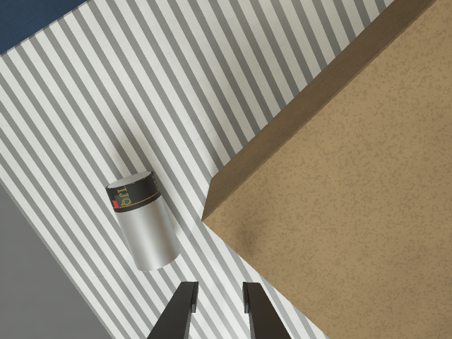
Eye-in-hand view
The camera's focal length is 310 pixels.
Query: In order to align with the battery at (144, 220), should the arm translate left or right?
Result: left
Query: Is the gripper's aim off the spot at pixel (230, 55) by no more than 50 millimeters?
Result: no
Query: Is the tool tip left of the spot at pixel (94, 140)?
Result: no
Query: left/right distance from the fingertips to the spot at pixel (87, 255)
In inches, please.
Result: left by 4.1 inches
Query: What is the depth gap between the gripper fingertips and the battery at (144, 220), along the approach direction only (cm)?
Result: around 5.6 centimeters
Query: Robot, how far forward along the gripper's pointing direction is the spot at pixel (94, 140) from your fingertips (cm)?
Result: around 8.9 centimeters
